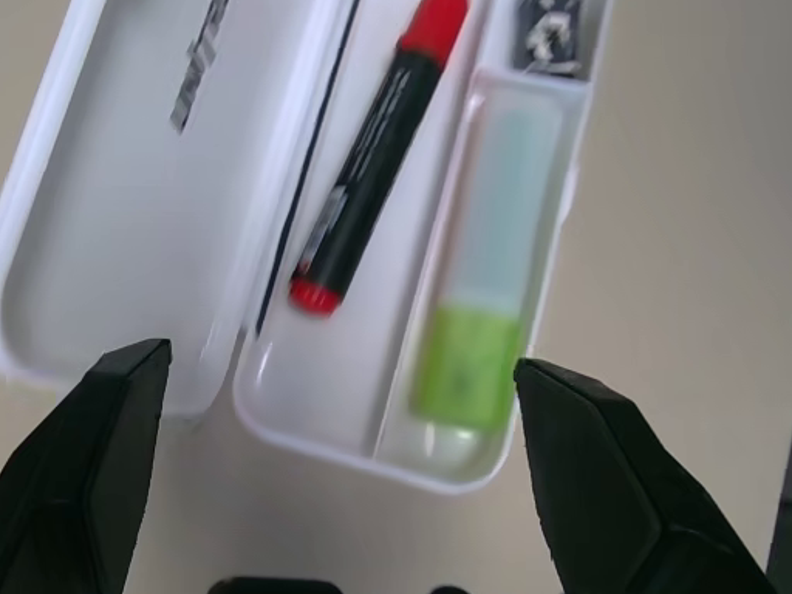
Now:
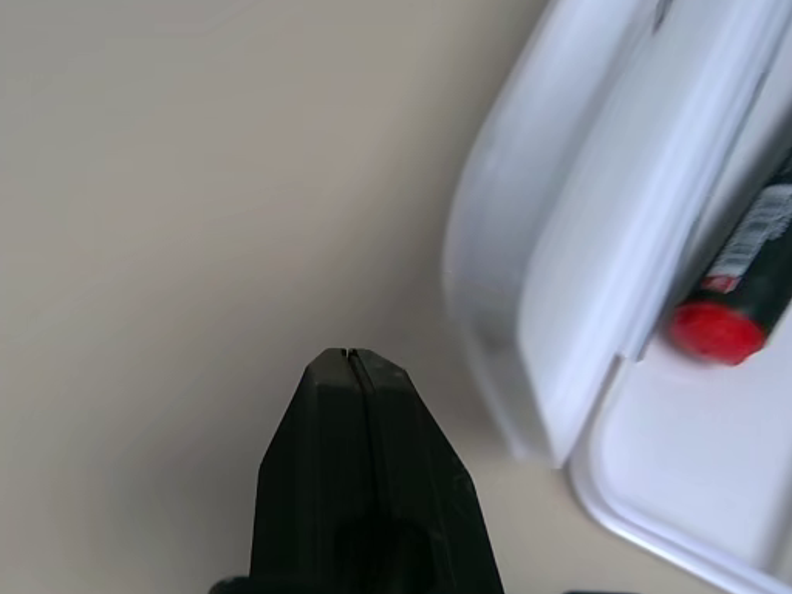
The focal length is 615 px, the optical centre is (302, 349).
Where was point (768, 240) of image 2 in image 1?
[327, 231]
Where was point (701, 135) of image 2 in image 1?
[279, 164]
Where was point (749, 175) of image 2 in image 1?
[327, 181]
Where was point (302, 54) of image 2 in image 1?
hidden
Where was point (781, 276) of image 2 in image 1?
[339, 253]
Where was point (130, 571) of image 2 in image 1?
out of view
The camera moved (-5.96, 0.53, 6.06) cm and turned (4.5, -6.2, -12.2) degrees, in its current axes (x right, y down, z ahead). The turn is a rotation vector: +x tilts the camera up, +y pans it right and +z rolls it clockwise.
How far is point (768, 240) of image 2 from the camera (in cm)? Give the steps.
In image 1: (327, 231)
Lens distortion: small
With the camera's turn undone = (327, 231) rotated by (-4.5, 6.2, 12.2) degrees = (412, 294)
Disparity in x = 412 - 768 = -356 px
Pixels from centre = 412 - 302 = 110 px
Depth = (focal length * move right - pixels from centre * move ahead) / disparity = (615 * (-5.96) - 110 * 6.06) / (-356) = (-3665.4 - 666.6) / (-356) = -4332 / (-356) = 12.2 cm
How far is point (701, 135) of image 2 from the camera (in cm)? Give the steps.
In image 1: (279, 164)
Lens distortion: small
With the camera's turn undone = (279, 164) rotated by (-4.5, 6.2, 12.2) degrees = (379, 221)
Disparity in x = 379 - 701 = -322 px
Pixels from centre = 379 - 302 = 77 px
Depth = (focal length * move right - pixels from centre * move ahead) / disparity = (615 * (-5.96) - 77 * 6.06) / (-322) = (-3665.4 - 466.62) / (-322) = -4132.02 / (-322) = 12.8 cm
